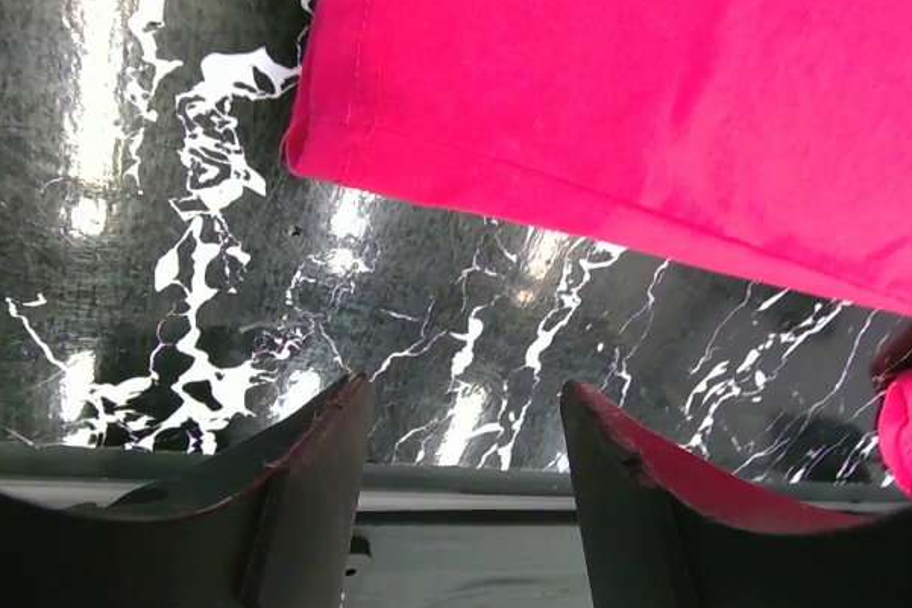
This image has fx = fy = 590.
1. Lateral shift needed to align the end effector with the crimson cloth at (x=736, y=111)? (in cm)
9.6 cm right.
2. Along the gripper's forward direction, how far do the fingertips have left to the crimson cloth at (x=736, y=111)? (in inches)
4.4 in.
